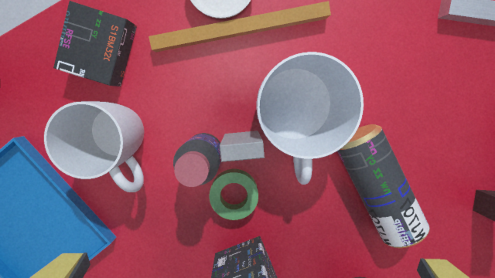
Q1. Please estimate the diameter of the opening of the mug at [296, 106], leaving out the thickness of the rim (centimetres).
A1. 9 centimetres

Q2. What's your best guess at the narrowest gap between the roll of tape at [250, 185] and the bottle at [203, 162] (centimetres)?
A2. 1 centimetre

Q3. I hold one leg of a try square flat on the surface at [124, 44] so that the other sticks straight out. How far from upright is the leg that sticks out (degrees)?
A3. 90 deg

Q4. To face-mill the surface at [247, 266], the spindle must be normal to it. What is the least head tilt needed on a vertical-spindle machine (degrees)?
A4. 90 deg

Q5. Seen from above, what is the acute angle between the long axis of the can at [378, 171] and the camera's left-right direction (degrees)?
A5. 62 deg

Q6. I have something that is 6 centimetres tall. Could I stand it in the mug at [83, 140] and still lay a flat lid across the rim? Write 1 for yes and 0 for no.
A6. 1

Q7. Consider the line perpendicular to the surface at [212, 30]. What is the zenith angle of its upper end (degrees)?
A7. 0 deg

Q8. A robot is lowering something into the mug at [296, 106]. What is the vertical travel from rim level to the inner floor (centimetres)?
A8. 8 centimetres

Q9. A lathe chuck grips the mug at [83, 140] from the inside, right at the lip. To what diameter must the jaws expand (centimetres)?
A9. 7 centimetres

